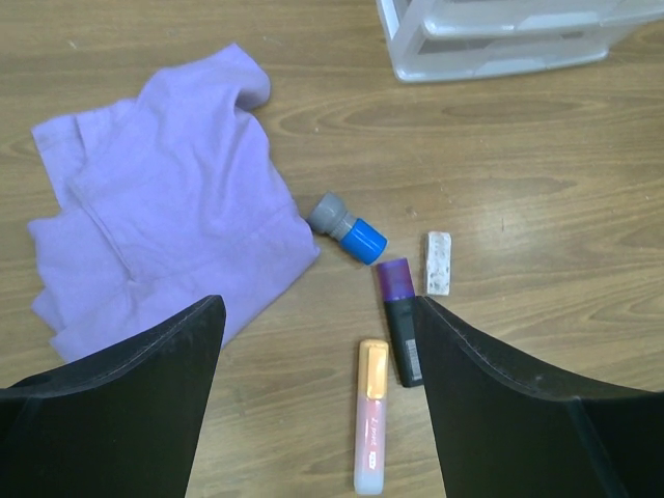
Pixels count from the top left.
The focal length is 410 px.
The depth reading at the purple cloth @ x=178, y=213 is 12 inches.
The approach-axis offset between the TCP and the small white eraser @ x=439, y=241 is 6 inches.
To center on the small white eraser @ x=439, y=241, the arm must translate right.
